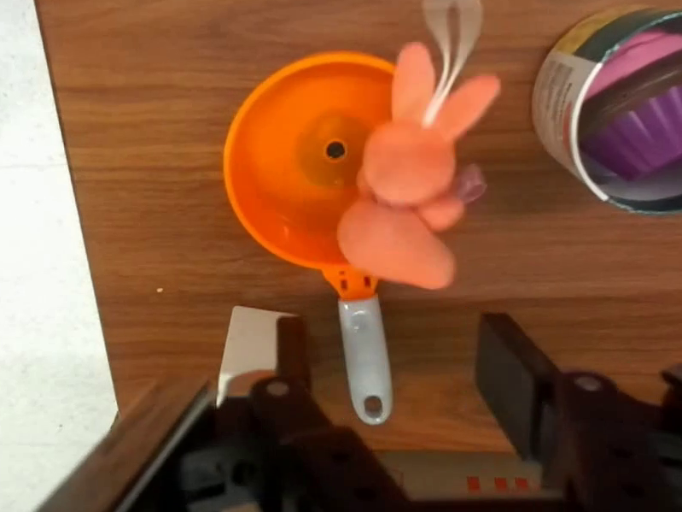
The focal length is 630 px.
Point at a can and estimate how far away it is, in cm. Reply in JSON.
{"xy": [564, 89], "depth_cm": 21.6}
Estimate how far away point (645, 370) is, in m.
0.301
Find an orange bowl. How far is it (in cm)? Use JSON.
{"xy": [276, 165], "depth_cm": 27.0}
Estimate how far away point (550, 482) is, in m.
0.124
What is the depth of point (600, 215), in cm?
27.5
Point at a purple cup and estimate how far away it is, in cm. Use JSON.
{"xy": [661, 130], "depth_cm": 20.6}
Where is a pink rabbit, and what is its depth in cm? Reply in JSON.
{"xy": [408, 173], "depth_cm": 22.5}
